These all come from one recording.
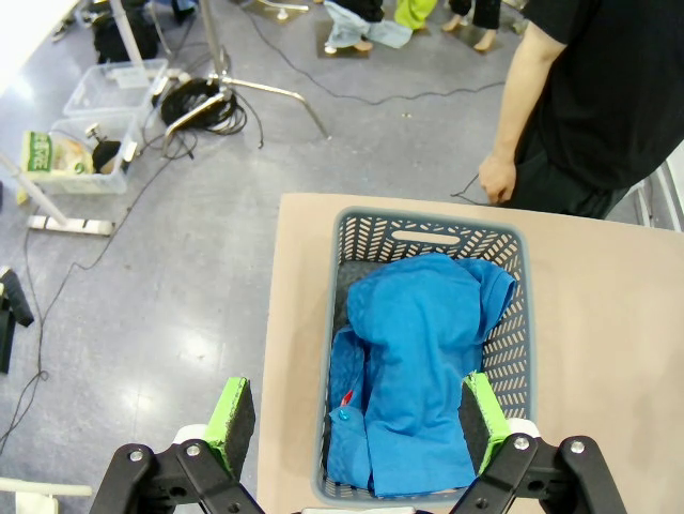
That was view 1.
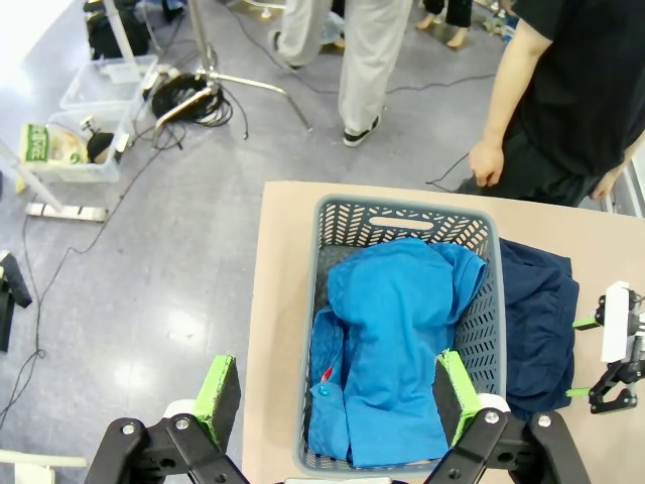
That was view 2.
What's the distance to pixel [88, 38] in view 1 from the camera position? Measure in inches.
81.2

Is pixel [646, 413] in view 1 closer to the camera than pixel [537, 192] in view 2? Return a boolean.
true

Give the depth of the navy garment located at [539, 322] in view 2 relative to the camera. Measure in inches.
17.9

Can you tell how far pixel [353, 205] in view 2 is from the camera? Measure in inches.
16.7

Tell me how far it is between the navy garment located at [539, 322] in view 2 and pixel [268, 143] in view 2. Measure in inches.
55.6

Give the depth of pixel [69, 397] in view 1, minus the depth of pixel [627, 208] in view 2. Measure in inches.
-22.1

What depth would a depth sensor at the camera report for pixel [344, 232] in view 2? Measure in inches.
19.0

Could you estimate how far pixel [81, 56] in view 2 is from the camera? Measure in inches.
77.2

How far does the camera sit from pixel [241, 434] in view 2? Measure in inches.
44.3

